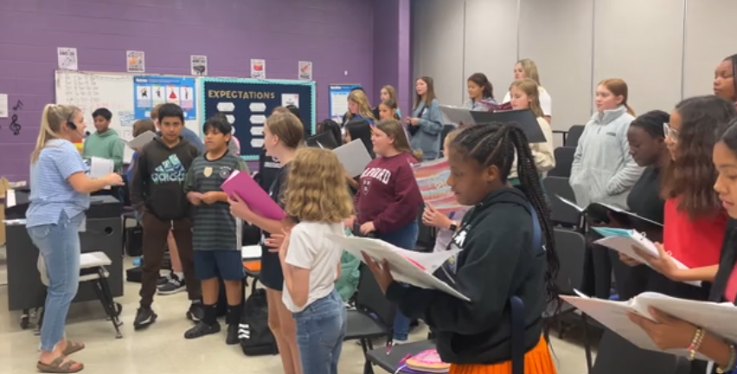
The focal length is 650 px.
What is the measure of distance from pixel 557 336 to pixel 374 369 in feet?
4.20

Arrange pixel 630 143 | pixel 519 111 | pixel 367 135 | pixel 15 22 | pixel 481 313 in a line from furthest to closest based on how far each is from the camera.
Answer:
pixel 15 22
pixel 367 135
pixel 519 111
pixel 630 143
pixel 481 313

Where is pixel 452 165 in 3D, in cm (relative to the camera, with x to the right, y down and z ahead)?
(22, -5, 167)

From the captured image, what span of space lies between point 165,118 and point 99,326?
150 cm

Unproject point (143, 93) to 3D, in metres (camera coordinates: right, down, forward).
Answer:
(-2.59, -1.07, 7.48)

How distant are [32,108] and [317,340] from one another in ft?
19.1

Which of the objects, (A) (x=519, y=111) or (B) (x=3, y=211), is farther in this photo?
(B) (x=3, y=211)

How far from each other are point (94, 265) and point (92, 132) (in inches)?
127

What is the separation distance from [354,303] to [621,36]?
173 inches

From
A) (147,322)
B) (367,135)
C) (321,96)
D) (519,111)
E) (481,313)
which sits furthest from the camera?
(321,96)

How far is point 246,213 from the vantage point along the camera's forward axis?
2.86 metres

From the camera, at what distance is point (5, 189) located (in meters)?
5.64

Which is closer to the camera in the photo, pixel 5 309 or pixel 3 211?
pixel 5 309

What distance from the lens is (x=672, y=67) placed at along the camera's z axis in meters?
6.09

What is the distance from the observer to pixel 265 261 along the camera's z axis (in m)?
2.96

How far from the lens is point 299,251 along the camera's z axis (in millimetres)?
2391

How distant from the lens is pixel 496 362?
1.61 m

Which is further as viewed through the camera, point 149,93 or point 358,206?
point 149,93

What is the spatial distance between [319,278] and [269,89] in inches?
242

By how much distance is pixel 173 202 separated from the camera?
13.9ft

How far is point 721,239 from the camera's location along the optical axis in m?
2.03

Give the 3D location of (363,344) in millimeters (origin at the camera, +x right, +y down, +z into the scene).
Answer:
(-23, 774, 3193)

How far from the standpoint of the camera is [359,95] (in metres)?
5.97
